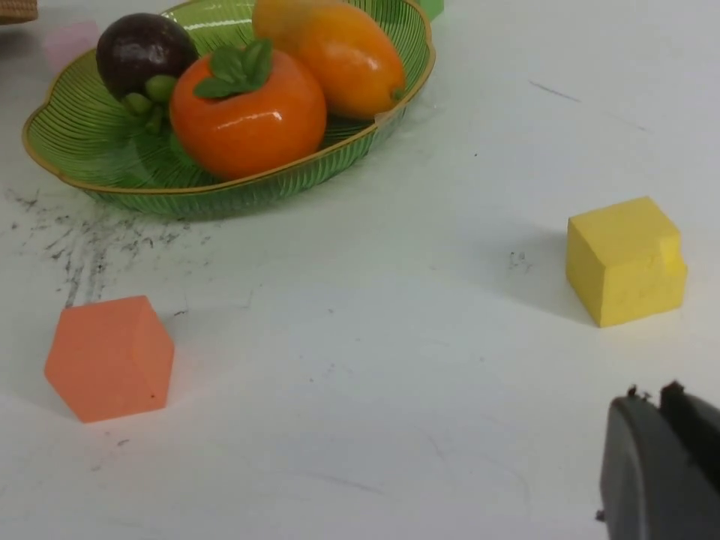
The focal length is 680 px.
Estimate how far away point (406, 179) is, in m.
0.37
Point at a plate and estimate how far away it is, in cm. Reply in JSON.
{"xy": [116, 160], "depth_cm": 41.4}
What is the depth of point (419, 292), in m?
0.31
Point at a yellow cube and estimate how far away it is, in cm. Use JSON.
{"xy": [625, 259], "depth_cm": 25.6}
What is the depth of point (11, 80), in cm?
54.9
